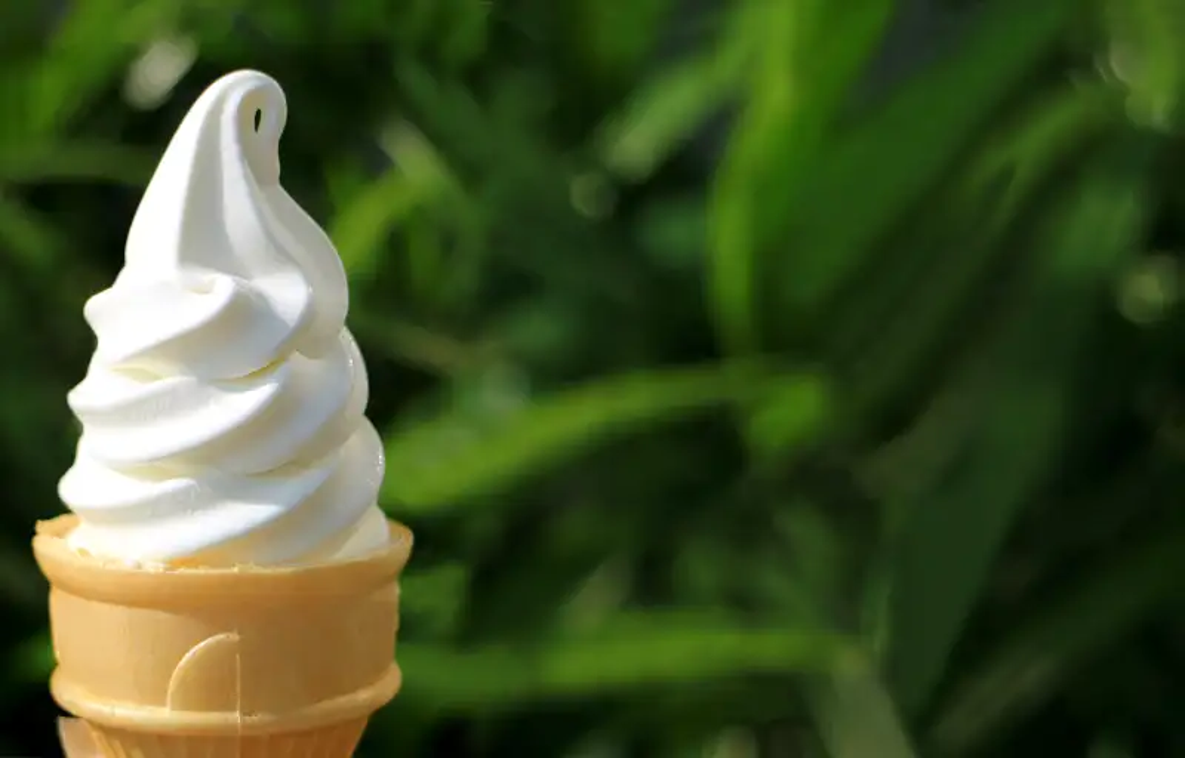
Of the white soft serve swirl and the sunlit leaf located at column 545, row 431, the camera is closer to the white soft serve swirl.
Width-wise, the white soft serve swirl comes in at 1.8 inches.
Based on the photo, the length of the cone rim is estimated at 2.2 inches.
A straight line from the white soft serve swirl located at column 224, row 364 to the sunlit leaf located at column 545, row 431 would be 6.7 inches long.
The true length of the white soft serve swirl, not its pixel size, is 3.2 inches.
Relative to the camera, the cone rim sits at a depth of 12.6 inches.
